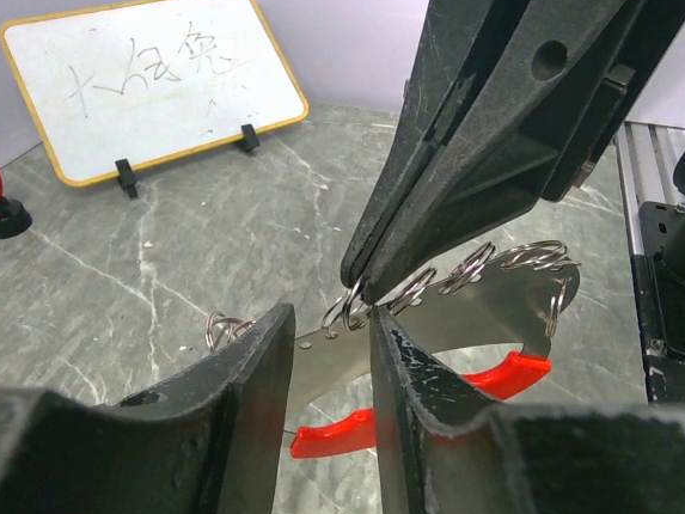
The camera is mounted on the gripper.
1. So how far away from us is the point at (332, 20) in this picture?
26.0 inches
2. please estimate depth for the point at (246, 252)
17.8 inches
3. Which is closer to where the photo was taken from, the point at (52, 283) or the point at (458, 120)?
the point at (458, 120)
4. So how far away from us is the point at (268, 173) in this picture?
21.7 inches
